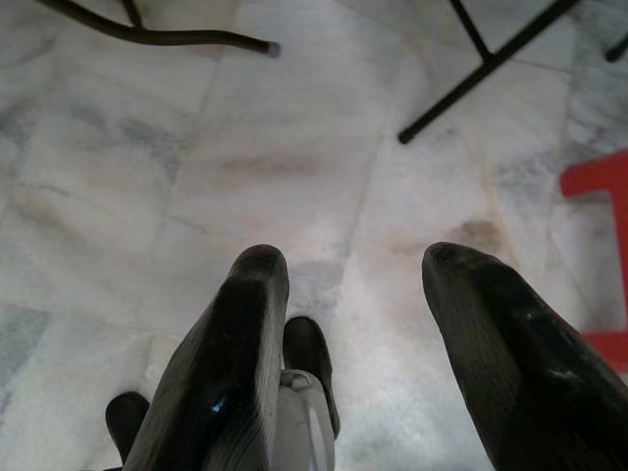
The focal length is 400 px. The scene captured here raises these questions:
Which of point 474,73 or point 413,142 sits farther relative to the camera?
point 413,142

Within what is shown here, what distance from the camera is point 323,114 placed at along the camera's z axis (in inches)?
27.87

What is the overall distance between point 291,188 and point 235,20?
358 millimetres

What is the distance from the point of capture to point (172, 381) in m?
0.058

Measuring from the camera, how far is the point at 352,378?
630mm

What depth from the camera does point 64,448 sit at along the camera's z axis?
2.030ft

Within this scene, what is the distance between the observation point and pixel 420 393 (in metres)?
0.625

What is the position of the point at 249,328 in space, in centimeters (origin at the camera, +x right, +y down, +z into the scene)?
(-1.0, 1.5, 6.3)

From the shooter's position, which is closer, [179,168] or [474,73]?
[474,73]

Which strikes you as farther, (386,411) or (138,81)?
(138,81)

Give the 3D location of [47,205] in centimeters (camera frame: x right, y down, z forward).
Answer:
(-45.9, -4.9, 69.1)

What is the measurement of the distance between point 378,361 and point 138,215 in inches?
18.57

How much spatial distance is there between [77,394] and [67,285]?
0.584 feet

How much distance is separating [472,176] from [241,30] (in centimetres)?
50.7

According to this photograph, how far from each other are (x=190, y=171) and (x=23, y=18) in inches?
21.09

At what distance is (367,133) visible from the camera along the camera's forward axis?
2.295ft

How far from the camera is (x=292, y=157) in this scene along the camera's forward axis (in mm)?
693

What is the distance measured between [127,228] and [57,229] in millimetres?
122

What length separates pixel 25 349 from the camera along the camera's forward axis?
2.119 ft

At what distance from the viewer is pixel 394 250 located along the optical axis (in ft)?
2.177

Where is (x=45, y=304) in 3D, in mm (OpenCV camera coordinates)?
(-440, 119, 658)
